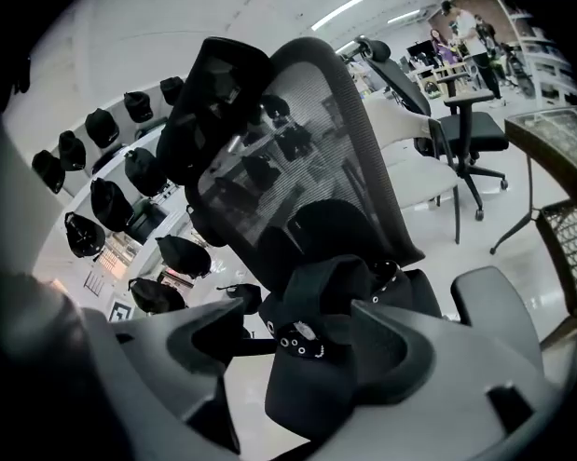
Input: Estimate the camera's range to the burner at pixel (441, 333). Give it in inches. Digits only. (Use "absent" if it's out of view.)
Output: absent
Input: chair visible? Write 1 for yes and 0 for no.
Output: 1
